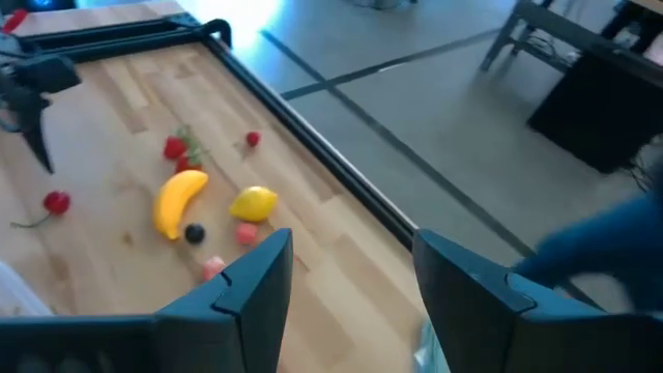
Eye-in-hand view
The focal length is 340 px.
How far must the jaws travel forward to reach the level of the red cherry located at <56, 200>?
Approximately 251 millimeters.
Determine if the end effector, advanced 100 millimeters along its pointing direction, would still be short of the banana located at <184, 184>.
Yes.
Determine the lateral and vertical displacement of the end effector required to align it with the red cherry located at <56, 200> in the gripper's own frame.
320 millimeters to the left, 94 millimeters down.
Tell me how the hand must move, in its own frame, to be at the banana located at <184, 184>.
190 millimeters to the left, 90 millimeters down, 292 millimeters forward.
